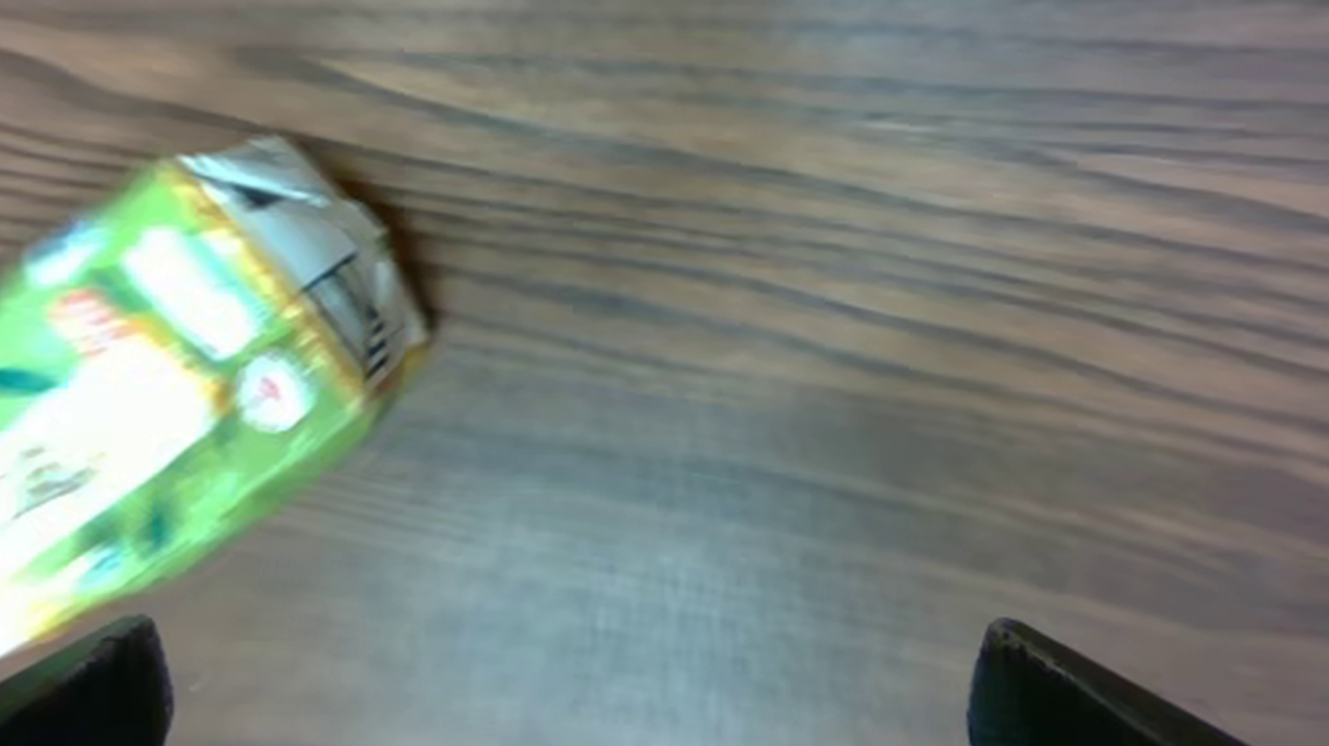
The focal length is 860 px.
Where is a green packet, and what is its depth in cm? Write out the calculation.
Pixel: (172, 366)
Edge pixels: (16, 265), (210, 546)
Span in the image = √((210 - 16)² + (546 - 265)²) = 341 px
Actual span ≈ 6.4 cm
Distance from the camera = focal length · actual span / span in the image = 860 · 6.4 / 341 = 16.1 cm
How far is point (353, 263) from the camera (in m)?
0.155
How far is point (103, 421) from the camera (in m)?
0.158
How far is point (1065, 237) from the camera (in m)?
0.157
